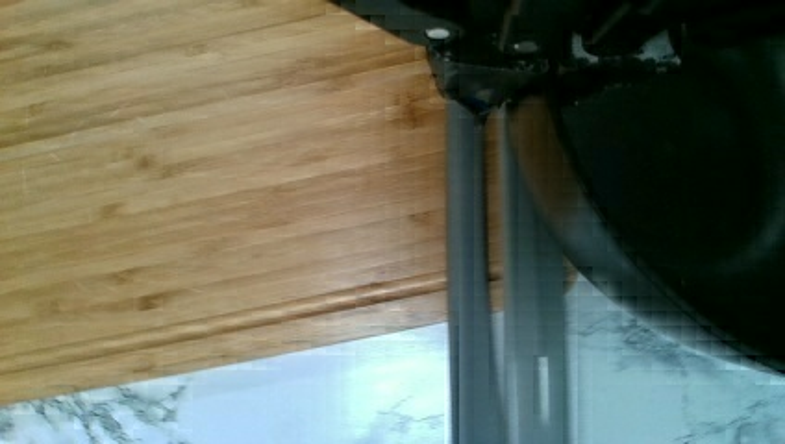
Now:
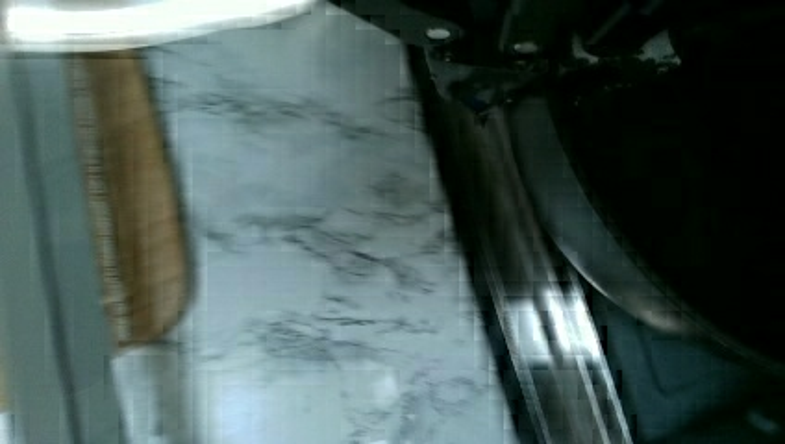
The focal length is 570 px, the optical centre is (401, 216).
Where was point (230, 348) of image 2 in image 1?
[593, 329]
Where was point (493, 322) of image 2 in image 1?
out of view
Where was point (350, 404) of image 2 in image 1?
[689, 408]
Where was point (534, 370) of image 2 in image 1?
out of view
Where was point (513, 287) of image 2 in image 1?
out of view
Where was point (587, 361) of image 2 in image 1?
out of view
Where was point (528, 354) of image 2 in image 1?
out of view
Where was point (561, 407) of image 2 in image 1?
out of view
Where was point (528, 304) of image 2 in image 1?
out of view
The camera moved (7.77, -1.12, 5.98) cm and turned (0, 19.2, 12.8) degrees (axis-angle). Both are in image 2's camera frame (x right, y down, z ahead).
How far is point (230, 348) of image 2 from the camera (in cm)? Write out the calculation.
Same point in image 1: (593, 329)
Lens distortion: small
Corrected for the turn = (593, 329) rotated by (0, -19.2, -12.8) degrees = (415, 300)
Disparity in x = 415 - 230 = 185 px
Pixels from centre = 415 - 401 = 14 px
Depth = (focal length · move right - pixels from centre · move ahead) / disparity = (570 · 7.77 - 14 · 5.98) / 185 = (4428.9 - 83.72) / 185 = 4345.18 / 185 = 23.5 cm
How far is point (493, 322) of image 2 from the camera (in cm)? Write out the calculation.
Same point in image 1: out of view, so can't triangulate
Estimated depth ≈ 22.9 cm
